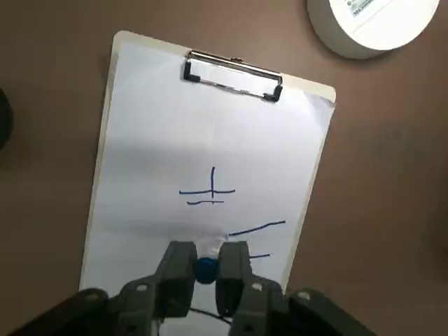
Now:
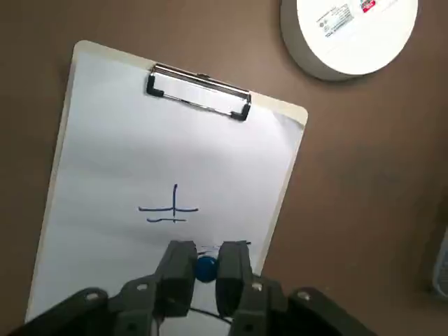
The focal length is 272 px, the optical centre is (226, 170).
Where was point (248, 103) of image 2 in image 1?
[279, 85]
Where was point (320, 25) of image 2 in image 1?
[348, 3]
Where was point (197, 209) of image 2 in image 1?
[234, 190]
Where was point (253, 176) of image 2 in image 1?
[286, 156]
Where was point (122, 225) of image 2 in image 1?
[164, 208]
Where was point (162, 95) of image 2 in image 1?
[198, 80]
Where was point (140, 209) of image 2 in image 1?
[180, 193]
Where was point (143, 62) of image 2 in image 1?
[179, 49]
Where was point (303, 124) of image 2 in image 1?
[333, 103]
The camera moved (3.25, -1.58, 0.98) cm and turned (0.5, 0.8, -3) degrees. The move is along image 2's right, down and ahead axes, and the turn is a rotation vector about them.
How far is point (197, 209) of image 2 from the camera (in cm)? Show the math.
Same point in image 1: (234, 190)
Lens distortion: small
Without the rotation = (234, 190) rotated by (-0.5, -0.8, 3) degrees = (229, 193)
Shift in x = 229 - 197 = 32 px
Pixels from centre = 229 - 226 = 3 px
Depth = (focal length * move right - pixels from centre * move ahead) / shift = (272 * 3.25 - 3 * 0.98) / 32 = (884 - 2.94) / 32 = 881.06 / 32 = 27.5 cm
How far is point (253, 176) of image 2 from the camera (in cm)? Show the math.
Same point in image 1: (286, 156)
Lens distortion: small
Without the rotation = (286, 156) rotated by (-0.5, -0.8, 3) degrees = (283, 161)
Shift in x = 283 - 253 = 30 px
Pixels from centre = 283 - 226 = 57 px
Depth = (focal length * move right - pixels from centre * move ahead) / shift = (272 * 3.25 - 57 * 0.98) / 30 = (884 - 55.86) / 30 = 828.14 / 30 = 27.6 cm
